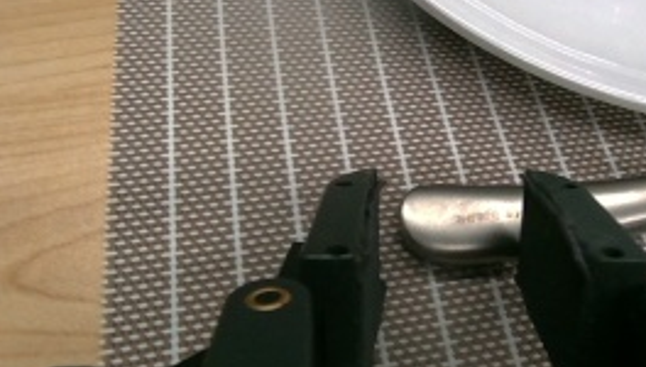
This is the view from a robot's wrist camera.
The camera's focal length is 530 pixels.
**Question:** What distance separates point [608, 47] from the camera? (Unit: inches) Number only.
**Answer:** 5.2

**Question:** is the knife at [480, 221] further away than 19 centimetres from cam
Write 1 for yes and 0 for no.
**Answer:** 0

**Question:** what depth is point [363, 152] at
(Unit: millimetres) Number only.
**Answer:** 124

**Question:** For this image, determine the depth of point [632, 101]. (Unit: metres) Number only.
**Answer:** 0.108

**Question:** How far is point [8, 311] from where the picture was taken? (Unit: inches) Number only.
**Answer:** 4.3

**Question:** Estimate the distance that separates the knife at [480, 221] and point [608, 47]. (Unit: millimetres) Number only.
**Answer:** 75

